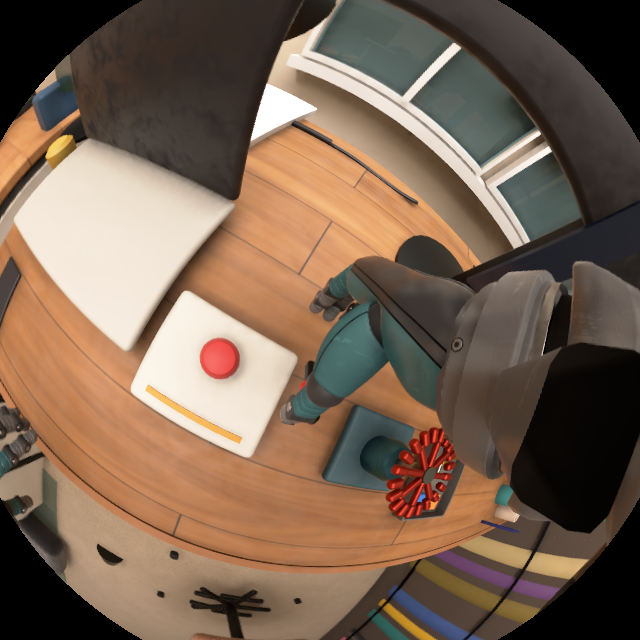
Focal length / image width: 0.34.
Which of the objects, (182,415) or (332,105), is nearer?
(182,415)

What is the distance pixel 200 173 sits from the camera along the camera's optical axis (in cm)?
19.8

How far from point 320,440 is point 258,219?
31.2 centimetres

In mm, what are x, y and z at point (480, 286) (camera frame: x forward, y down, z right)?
(301, -57, 271)

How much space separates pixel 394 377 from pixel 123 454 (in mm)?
390

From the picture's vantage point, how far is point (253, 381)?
0.21 meters

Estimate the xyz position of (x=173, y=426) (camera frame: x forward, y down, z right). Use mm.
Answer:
(189, 119, -164)

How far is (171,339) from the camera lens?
7.33 inches

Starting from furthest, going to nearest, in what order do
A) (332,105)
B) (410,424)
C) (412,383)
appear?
(332,105) > (410,424) > (412,383)

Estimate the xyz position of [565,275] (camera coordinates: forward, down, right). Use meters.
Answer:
(0.176, -0.067, 0.368)

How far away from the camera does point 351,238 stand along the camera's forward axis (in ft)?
1.12

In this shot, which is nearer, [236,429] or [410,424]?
[236,429]

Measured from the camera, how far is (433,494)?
16.9 centimetres

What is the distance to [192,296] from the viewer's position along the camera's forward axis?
20.4cm

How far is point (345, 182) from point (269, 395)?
398 millimetres

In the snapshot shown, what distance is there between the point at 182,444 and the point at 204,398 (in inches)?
2.99

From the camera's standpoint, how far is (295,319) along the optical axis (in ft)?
0.90

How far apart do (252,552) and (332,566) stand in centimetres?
14.5

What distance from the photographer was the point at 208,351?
0.18m

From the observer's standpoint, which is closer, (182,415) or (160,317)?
(182,415)

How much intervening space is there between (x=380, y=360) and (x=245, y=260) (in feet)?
0.77

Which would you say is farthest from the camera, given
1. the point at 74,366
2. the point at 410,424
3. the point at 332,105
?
the point at 332,105

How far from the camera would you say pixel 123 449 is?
0.15 meters
